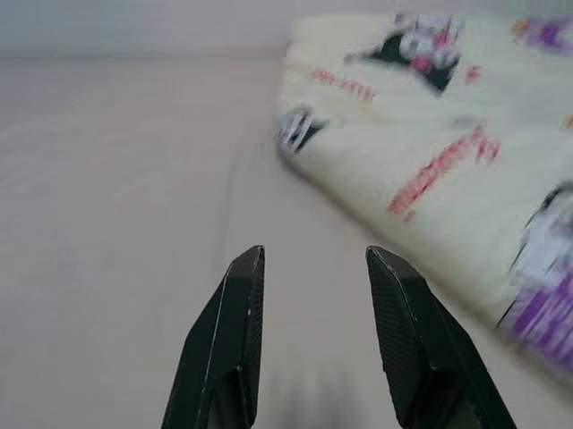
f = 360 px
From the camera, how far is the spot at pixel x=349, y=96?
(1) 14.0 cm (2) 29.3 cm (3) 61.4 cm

3

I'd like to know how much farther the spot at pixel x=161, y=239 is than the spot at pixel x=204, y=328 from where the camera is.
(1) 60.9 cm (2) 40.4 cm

2

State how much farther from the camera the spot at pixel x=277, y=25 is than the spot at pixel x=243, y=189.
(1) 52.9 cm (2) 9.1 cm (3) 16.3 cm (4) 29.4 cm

4

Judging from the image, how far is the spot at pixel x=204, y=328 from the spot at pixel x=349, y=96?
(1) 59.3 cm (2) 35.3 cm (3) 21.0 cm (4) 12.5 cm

1

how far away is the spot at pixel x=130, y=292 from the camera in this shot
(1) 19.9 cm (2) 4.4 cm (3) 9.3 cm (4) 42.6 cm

4

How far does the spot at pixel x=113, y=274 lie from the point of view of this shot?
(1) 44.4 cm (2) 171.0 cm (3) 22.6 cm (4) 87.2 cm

1

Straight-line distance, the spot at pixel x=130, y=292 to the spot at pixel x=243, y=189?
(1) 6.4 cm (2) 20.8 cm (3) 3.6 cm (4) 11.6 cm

2

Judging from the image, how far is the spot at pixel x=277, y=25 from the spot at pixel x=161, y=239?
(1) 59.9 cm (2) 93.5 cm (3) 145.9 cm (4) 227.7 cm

1

